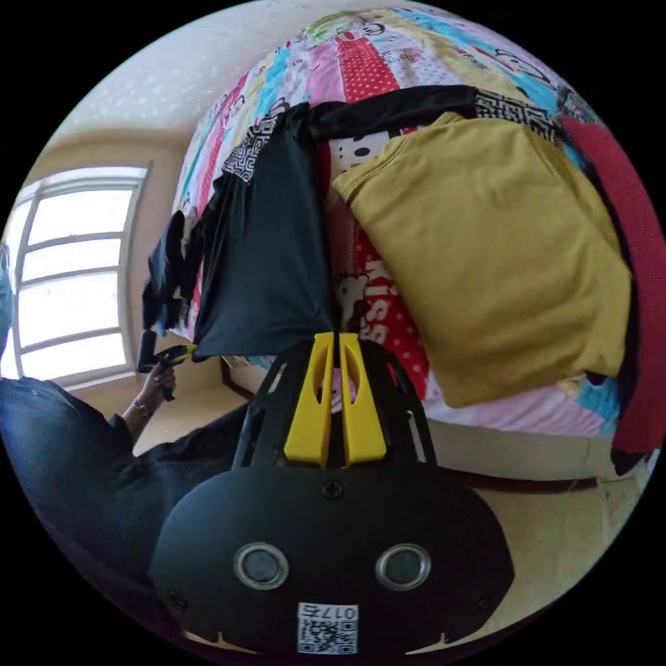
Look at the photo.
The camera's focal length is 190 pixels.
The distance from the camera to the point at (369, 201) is 17.3cm.
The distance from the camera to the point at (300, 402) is 7.7cm.
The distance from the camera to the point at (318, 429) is 6.6cm.
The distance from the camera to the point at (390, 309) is 21.0cm.
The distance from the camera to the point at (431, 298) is 16.4cm.
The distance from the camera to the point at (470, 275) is 13.7cm.
